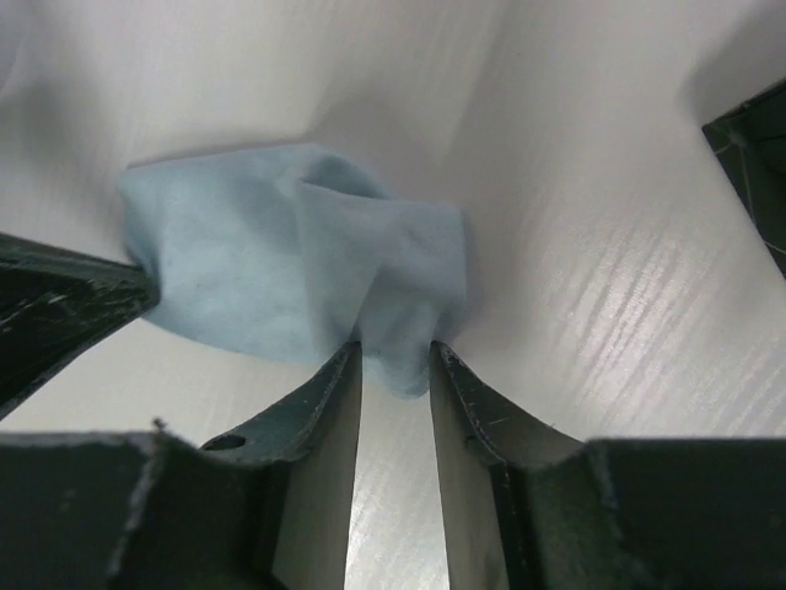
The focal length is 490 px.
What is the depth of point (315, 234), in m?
0.157
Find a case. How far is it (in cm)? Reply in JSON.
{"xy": [755, 153], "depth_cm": 9.9}
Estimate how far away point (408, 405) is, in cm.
16.7
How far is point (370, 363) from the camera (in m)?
0.166
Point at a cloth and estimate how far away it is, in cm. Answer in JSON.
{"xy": [296, 258], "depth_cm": 16.1}
